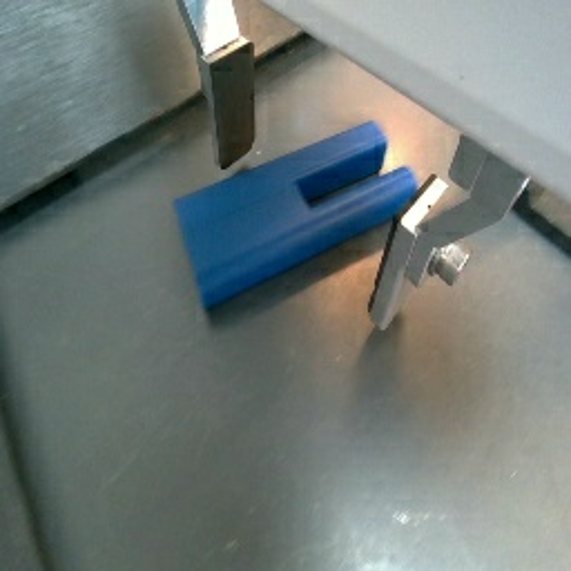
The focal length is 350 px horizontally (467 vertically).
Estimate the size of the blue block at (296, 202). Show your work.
True size ≈ 9.8 cm
Edge pixels: (189, 255), (382, 161)
Size in the image = √((382 − 189)² + (255 − 161)²) = 215 px
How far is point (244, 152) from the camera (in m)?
0.173
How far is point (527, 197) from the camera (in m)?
0.157
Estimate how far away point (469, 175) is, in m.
0.094
